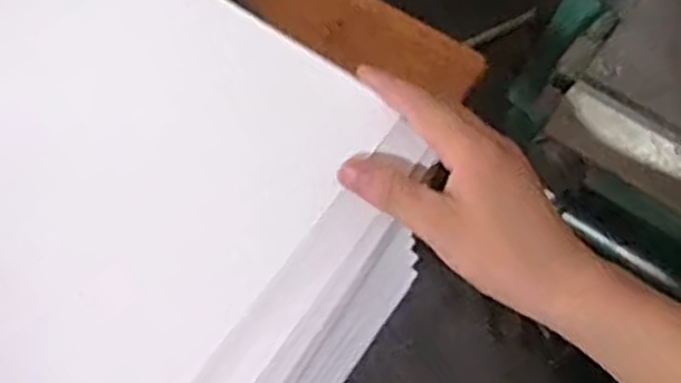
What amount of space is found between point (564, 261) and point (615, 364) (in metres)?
0.059

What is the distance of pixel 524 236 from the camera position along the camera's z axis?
16.29 inches

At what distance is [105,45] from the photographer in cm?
49.0

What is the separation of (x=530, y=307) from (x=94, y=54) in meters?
0.295

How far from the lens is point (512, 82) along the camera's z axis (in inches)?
40.90

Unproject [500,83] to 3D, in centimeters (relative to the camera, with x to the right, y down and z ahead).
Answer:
(20.1, -13.9, 104.9)

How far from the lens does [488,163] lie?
433 mm

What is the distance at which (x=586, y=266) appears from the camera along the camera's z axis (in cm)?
41.8

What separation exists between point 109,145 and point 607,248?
56.7 centimetres

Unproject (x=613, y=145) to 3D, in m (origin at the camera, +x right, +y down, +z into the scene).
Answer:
(0.227, -0.039, 0.700)

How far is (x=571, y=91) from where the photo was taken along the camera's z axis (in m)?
0.706

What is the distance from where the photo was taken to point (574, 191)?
94.7 cm

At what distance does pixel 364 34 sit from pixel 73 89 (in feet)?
1.620

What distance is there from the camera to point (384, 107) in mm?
466

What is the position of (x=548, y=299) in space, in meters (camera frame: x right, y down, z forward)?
(0.103, 0.054, 0.418)

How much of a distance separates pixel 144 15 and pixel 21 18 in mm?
78

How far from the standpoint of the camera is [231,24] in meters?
0.487
